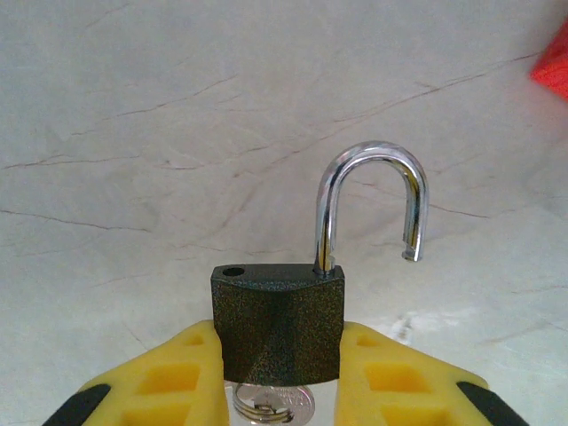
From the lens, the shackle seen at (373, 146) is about 7.8 cm away.
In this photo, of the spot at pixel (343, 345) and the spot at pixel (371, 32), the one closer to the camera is the spot at pixel (343, 345).
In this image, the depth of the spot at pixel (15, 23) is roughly 11.8 cm.
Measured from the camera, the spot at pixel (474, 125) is 12.4 cm away.
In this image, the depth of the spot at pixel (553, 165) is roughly 12.7 cm.
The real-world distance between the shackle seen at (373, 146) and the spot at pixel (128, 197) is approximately 9.0 cm.
